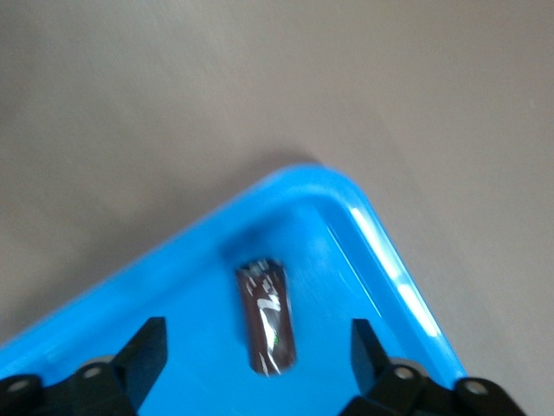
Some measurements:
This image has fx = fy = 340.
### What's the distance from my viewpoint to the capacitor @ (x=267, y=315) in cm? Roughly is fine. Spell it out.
nineteen centimetres

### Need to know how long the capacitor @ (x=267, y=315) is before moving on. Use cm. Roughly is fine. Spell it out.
seven centimetres

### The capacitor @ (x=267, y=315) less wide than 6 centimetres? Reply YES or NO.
YES

